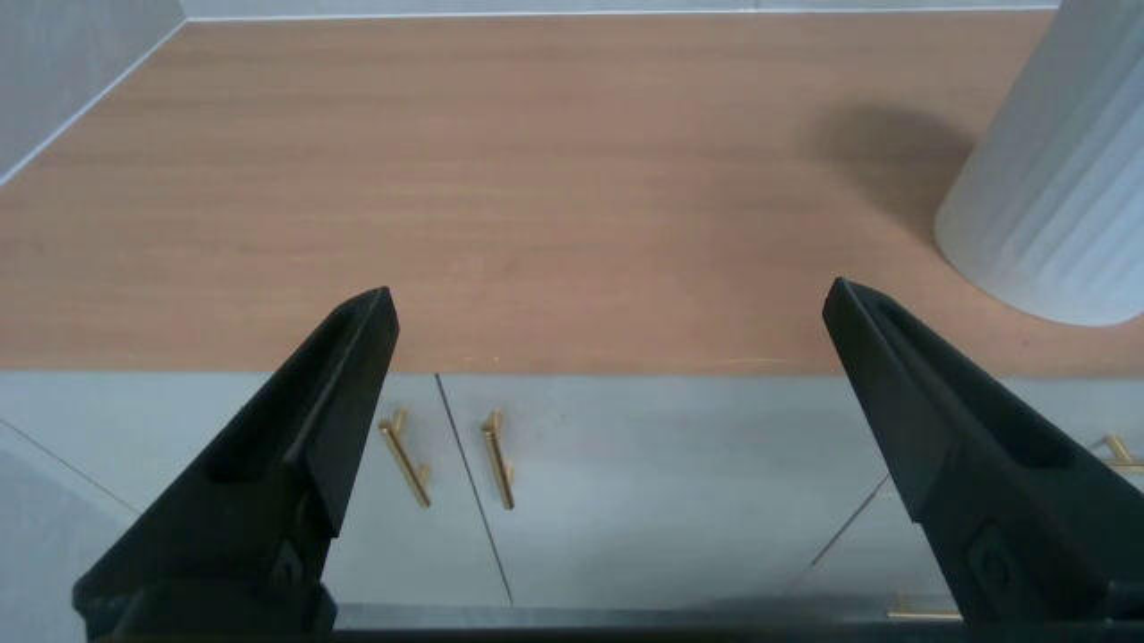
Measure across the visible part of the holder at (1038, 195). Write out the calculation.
Physical span ≈ 18.7 cm
Edges: (1038, 45), (1038, 315)
Apparent span = 315 - 45 = 270 px
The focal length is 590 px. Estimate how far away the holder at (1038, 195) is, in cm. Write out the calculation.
Distance from the camera = focal length * physical span / apparent span = 590 * 18.7 / 270 = 40.9 cm
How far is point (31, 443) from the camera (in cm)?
54.7
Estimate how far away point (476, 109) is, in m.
0.62
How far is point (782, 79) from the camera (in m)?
0.68
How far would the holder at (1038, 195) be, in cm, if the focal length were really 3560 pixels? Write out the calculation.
Distance from the camera = focal length * physical span / apparent span = 3560 * 18.7 / 270 = 246.6 cm
